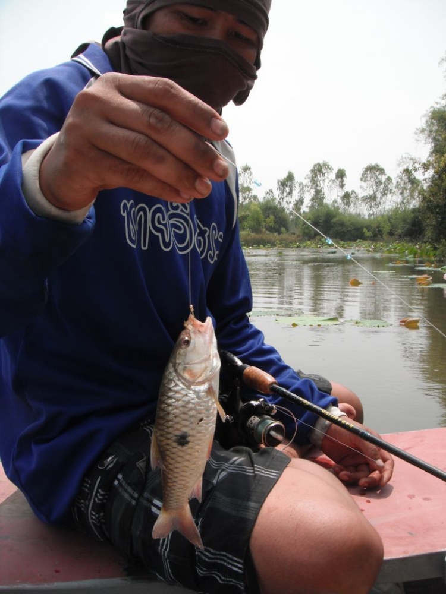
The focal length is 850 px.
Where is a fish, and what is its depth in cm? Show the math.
Position in the image: (186, 426)
Endpoints: (173, 530), (191, 309)
Apparent size = sqrt((191 - 173)^2 + (530 - 309)^2) = 222 px
Physical size ≈ 21.2 cm
Depth = focal length * physical size / apparent size = 850 * 21.2 / 222 = 81.2 cm
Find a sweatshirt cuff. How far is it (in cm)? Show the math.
Position in the image: (37, 192)
Endpoints: (27, 151), (62, 221)
Apparent size = sqrt((62 - 27)^2 + (221 - 151)^2) = 78 px
Physical size ≈ 6.4 cm
Depth = focal length * physical size / apparent size = 850 * 6.4 / 78 = 69.7 cm
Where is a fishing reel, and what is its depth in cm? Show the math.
Position in the image: (247, 418)
Endpoints: (220, 376), (272, 446)
Apparent size = sqrt((272 - 220)^2 + (446 - 376)^2) = 87 px
Physical size ≈ 10.5 cm
Depth = focal length * physical size / apparent size = 850 * 10.5 / 87 = 102.6 cm
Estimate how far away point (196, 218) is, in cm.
103.5
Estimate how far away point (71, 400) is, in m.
0.89
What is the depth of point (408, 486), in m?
1.09
